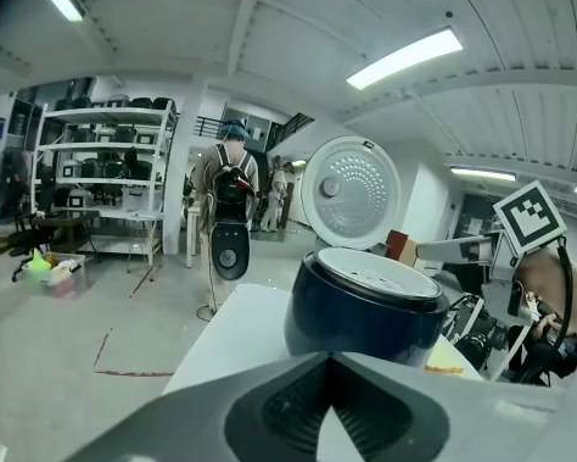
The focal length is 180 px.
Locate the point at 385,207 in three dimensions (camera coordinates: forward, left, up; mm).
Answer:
(437, -247, 67)

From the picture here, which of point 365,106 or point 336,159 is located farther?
point 365,106

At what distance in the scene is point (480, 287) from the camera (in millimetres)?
160

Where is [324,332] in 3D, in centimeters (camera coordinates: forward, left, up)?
(20.6, -4.2, -12.8)

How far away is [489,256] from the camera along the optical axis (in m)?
0.140

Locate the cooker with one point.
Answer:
(362, 307)

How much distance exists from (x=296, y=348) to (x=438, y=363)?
354mm

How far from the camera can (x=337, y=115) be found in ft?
10.100

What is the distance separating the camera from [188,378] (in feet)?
0.769

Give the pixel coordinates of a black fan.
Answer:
(228, 250)

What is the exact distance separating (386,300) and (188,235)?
2.472 meters

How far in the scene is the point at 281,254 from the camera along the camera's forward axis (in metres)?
3.650

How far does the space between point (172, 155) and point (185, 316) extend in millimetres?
2164

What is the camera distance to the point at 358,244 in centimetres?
42.9

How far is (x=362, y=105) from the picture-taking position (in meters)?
2.598

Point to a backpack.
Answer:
(230,185)

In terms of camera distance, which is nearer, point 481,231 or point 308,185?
point 308,185

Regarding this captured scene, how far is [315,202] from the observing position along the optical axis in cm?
40.1

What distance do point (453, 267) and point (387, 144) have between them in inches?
169.60

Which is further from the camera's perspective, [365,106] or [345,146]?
[365,106]
